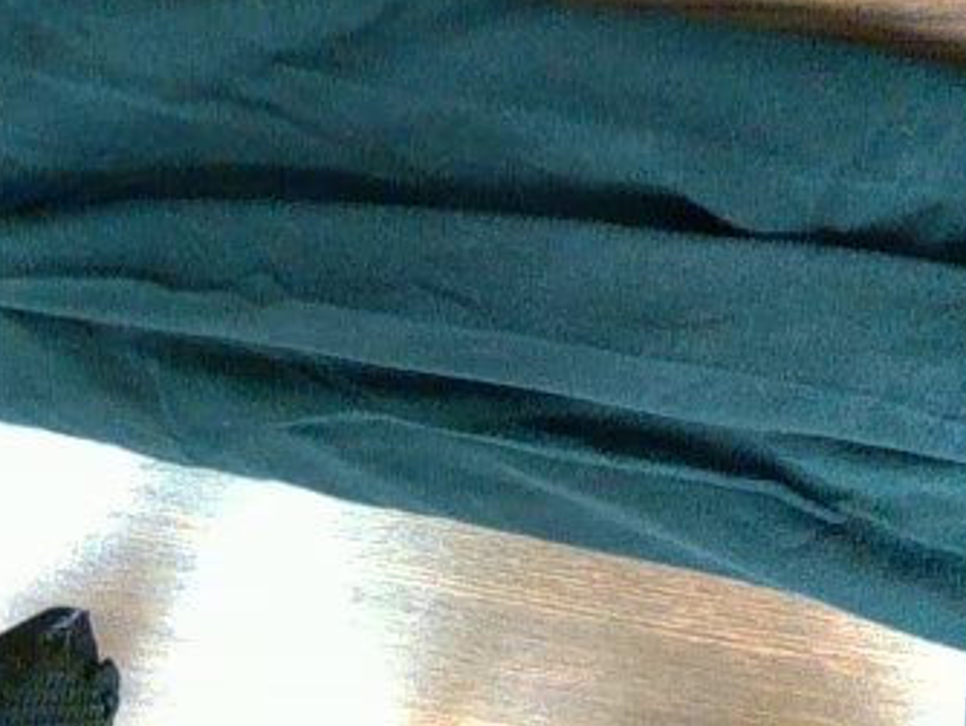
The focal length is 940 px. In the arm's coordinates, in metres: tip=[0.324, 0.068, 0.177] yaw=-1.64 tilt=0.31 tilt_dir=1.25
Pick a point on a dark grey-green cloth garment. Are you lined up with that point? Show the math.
Dark grey-green cloth garment: at (947, 348)
Going straight down, the gripper lands at: (742, 229)
Gap right in the image ≈ 0.056 m
Gap up in the image ≈ -0.026 m
Image right, in the arm's axes = (cos(yaw), sin(yaw)) = (cos(-1.64), sin(-1.64)) = (-0.069, -0.998)
Image up, in the arm's axes = (-sin(yaw), cos(yaw)) = (0.998, -0.069)
Move = gap right * image right + gap up * image up = 0.056 * (-0.069, -0.998) + (-0.026) * (0.998, -0.069) = (-0.030, -0.054) m
Goal = tip + move = (0.324, 0.068) + (-0.030, -0.054) = (0.294, 0.014) m
Distance to move = sqrt((-0.030)^2 + (-0.054)^2) = 0.062 m
Lined up (within 0.02 m)? 0.062 >= 0.02, so no
